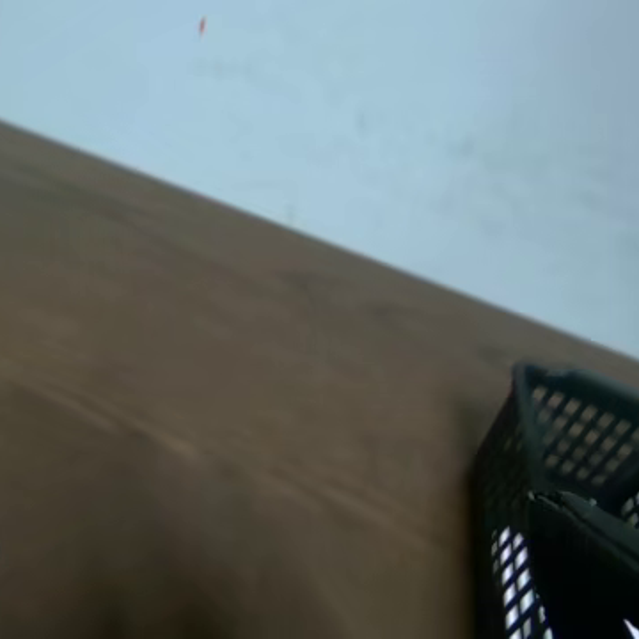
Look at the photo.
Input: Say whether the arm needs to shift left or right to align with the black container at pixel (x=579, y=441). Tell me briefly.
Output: right
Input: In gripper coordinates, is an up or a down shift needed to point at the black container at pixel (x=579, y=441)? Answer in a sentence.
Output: You'd move down.
